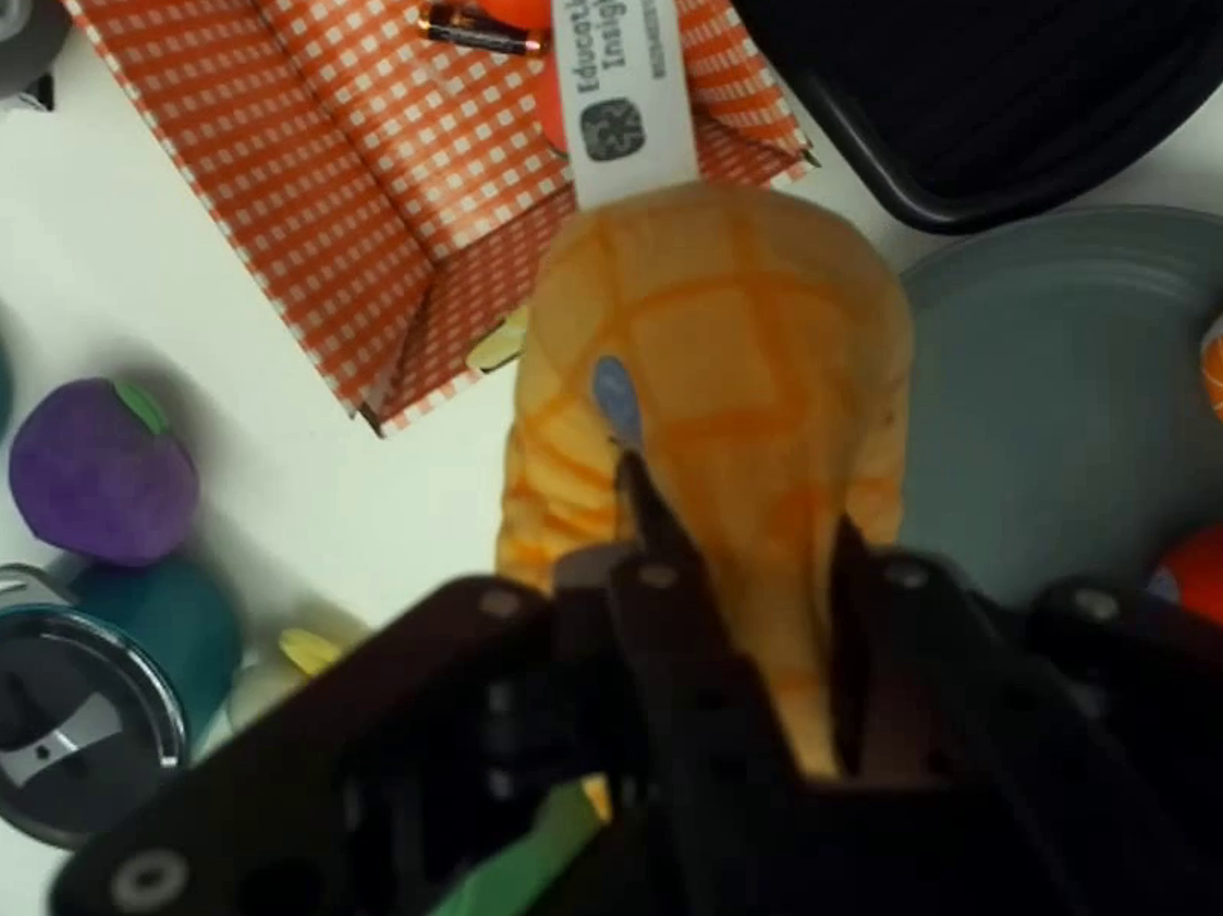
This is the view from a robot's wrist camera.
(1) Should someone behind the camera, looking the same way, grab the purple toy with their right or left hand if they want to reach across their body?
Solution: right
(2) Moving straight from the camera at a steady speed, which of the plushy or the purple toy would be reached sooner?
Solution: the plushy
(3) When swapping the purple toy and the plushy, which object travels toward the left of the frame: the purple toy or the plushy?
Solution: the plushy
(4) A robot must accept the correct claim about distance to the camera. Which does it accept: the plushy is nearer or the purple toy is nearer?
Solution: the plushy is nearer
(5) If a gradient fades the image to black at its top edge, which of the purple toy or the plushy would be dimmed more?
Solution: the plushy
